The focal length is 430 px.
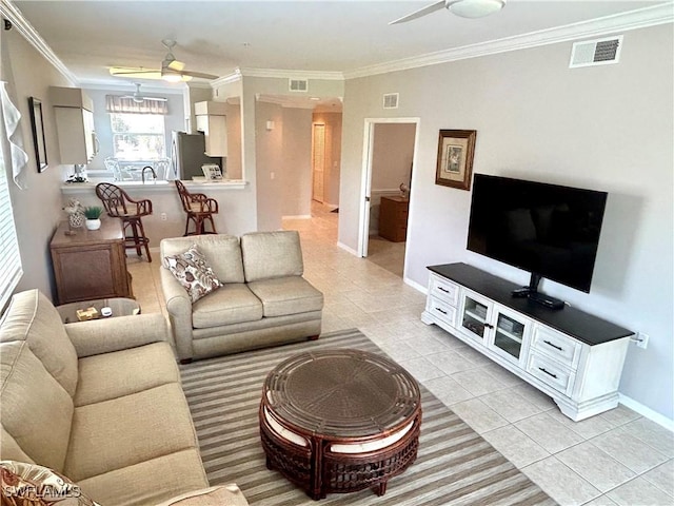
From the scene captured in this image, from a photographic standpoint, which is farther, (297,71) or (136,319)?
(297,71)

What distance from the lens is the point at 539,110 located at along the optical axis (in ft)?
12.0

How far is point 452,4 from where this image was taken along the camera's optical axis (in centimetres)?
205

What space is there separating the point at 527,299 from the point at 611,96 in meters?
1.62

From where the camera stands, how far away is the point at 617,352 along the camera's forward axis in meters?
3.01

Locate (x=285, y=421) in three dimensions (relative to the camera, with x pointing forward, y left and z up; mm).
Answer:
(2162, 255, -840)

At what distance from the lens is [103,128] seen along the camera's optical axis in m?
10.0

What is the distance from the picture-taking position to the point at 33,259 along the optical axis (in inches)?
138

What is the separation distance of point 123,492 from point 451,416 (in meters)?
2.10

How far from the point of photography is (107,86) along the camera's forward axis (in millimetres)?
9688

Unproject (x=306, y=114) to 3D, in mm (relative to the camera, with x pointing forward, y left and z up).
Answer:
(8852, 614, 2834)

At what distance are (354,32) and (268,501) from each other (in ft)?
11.6

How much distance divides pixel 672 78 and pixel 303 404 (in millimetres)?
3026

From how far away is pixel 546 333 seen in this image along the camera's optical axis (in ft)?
10.3

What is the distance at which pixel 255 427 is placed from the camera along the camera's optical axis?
2.79 metres

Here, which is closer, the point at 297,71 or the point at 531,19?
the point at 531,19

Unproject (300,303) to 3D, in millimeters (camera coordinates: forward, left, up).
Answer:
(3764, 316, -435)

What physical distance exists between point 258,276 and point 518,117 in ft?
9.03

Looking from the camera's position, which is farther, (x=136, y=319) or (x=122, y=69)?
(x=122, y=69)

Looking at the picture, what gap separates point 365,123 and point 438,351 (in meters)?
3.54

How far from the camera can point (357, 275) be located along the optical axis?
5.86m

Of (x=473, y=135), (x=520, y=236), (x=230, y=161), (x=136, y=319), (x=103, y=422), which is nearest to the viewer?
(x=103, y=422)

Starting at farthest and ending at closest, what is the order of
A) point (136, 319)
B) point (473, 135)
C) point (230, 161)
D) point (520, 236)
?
1. point (230, 161)
2. point (473, 135)
3. point (520, 236)
4. point (136, 319)
